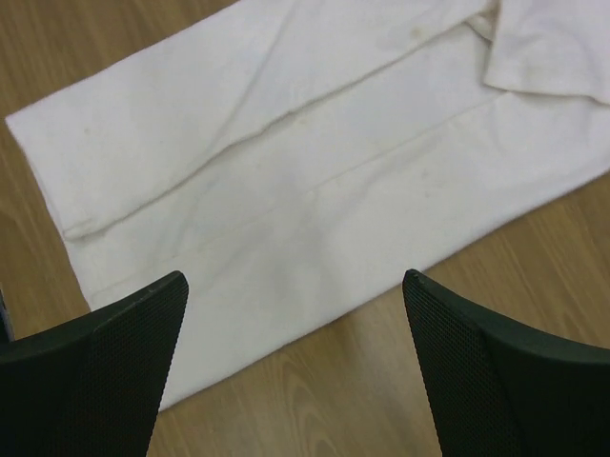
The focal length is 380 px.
Would a 30 centimetres advance of the TCP along its approach vector fall short of the white cloth at pixel (295,151)? Reply YES or NO.

NO.

